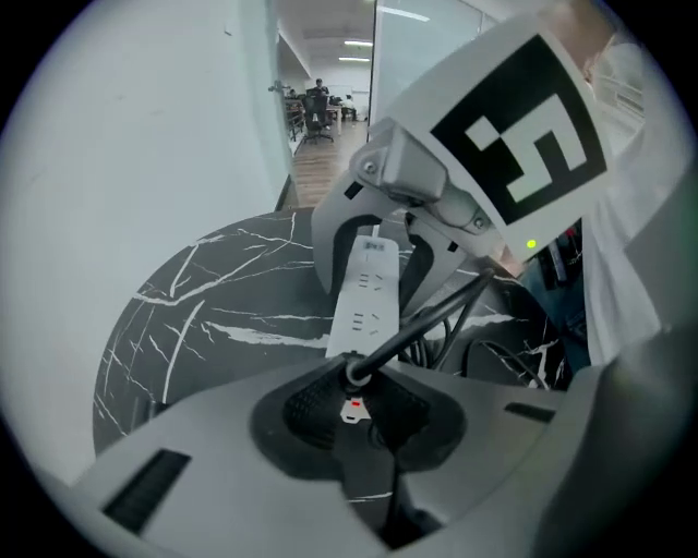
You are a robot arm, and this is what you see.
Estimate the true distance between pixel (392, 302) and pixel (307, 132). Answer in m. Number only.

4.306

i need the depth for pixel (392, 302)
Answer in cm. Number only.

14.0

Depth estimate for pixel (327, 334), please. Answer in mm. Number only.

151

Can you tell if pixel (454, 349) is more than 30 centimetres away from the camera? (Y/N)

N

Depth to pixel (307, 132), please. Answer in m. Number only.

2.826

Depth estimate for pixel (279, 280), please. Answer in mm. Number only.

183

